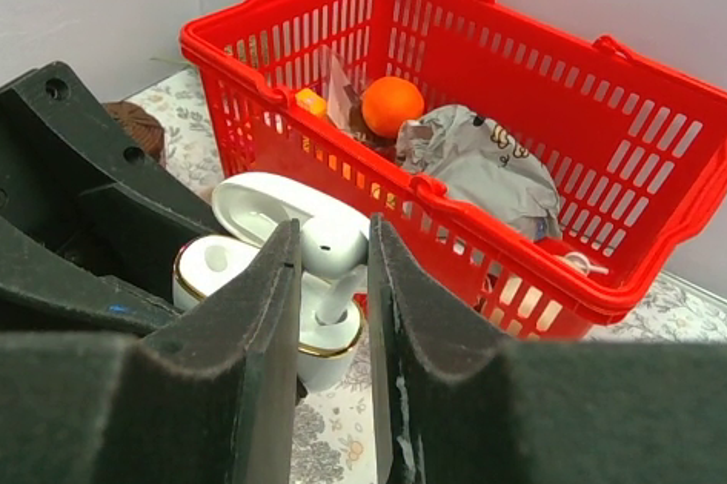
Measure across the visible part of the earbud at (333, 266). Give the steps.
Physical size ≈ 2.9 cm
Opposite edges: (333, 218), (333, 323)
Size in pixels = 323 - 218 = 105 px
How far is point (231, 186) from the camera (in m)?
0.164
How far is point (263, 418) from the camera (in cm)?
7.1
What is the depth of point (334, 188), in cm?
51.9
